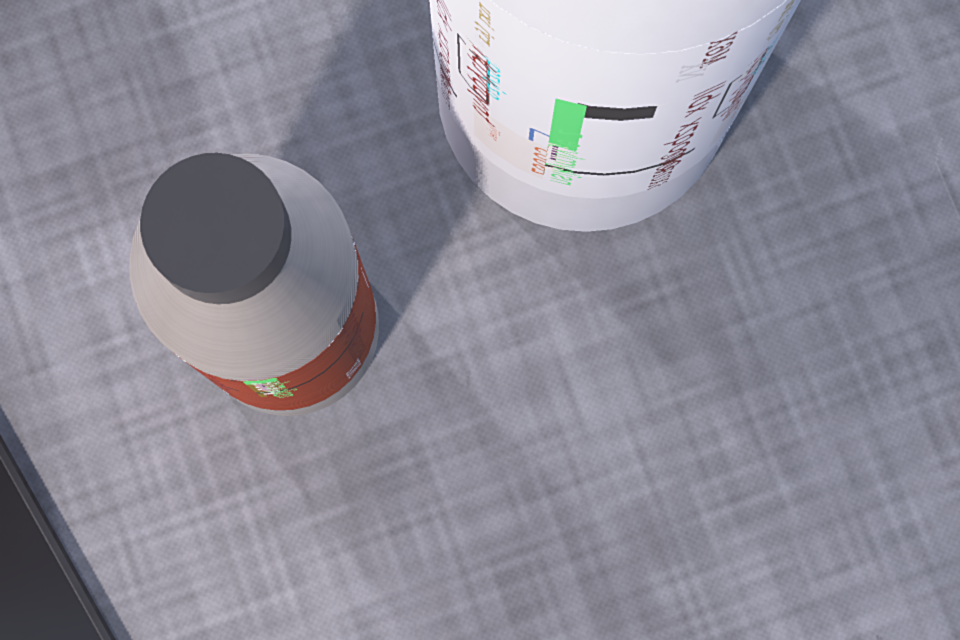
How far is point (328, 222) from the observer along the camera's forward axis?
35.2 cm

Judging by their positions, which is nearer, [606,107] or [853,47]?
[606,107]

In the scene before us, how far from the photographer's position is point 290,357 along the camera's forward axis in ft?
1.159

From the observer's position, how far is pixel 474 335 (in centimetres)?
44.9

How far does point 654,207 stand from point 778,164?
0.141 feet

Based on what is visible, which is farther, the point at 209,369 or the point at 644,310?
the point at 644,310

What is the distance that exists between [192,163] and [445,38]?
75mm

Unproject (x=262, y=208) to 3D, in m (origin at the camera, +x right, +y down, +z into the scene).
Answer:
(-0.045, -0.023, 0.319)

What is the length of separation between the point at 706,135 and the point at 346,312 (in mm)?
101

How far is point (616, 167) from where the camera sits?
0.384 meters

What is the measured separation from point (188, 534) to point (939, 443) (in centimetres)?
21.8

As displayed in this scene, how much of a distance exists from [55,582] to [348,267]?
14.3cm

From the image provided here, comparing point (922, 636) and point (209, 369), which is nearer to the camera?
point (209, 369)

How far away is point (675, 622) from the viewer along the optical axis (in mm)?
435

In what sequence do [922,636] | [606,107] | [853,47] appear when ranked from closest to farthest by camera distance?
[606,107] < [922,636] < [853,47]

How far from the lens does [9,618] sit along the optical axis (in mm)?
427

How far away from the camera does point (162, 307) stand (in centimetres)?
34.5

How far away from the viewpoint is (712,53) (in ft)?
1.013

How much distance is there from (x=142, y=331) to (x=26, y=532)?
6.6 centimetres

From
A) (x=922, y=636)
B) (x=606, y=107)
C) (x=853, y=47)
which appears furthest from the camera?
(x=853, y=47)

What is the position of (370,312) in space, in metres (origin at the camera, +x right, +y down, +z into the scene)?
(-0.030, -0.002, 0.413)

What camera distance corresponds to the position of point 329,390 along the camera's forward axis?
0.420 m

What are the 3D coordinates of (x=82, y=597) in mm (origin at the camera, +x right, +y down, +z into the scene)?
(-111, 78, 428)
